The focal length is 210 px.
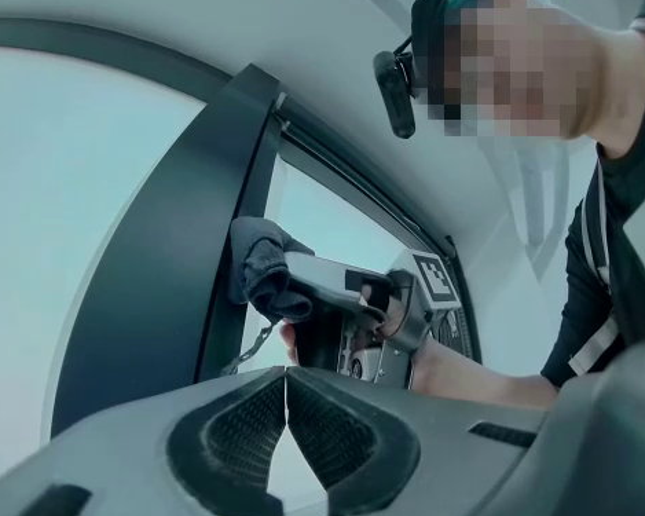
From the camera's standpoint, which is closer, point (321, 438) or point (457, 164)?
point (321, 438)

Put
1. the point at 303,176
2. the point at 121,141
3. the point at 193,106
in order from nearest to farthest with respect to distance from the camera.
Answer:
the point at 121,141
the point at 193,106
the point at 303,176

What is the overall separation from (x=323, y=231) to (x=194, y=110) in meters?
0.385

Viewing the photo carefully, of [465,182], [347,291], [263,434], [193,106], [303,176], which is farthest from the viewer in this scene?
[465,182]

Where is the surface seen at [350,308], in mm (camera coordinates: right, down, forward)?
(23, 42, 170)

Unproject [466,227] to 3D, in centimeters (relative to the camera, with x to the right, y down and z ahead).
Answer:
(58.7, -12.4, 78.4)

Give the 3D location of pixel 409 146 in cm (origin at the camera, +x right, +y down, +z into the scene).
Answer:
(24.0, -29.7, 52.1)

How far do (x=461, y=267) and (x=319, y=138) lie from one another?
0.700 m

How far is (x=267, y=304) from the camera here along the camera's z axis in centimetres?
14.7

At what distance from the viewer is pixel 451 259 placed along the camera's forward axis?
2.542 feet

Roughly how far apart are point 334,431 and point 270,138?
1.177ft

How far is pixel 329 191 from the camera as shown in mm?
534

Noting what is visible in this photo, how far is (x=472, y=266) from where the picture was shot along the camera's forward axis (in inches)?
28.62

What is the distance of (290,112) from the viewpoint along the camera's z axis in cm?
34.3

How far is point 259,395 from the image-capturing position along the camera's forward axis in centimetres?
7.4

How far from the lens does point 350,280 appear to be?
0.168 m

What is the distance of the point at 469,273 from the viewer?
72.7 centimetres

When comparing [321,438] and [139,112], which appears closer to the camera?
[321,438]

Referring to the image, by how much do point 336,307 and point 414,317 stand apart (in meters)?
0.065

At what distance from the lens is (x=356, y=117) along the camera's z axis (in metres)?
0.457

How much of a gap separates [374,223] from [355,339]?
507 millimetres

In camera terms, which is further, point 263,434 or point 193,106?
point 193,106

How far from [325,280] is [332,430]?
0.105 m
